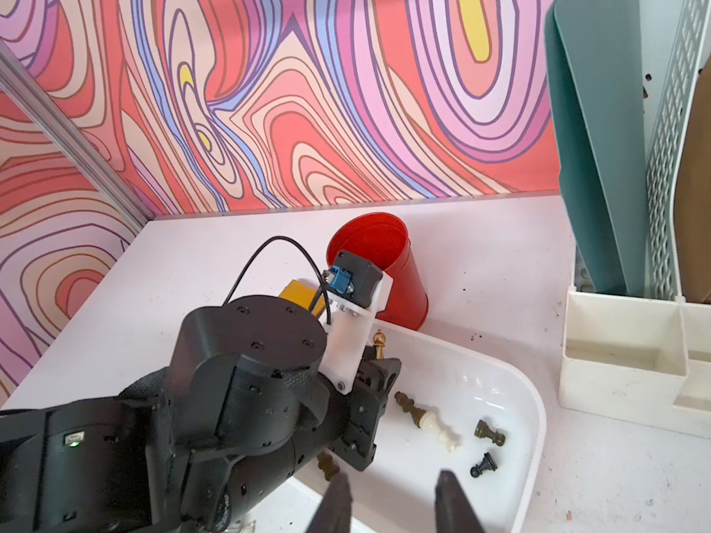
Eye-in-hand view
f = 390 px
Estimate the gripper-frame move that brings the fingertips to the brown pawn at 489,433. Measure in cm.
right: 8.8 cm, then down: 20.7 cm, then forward: 20.4 cm
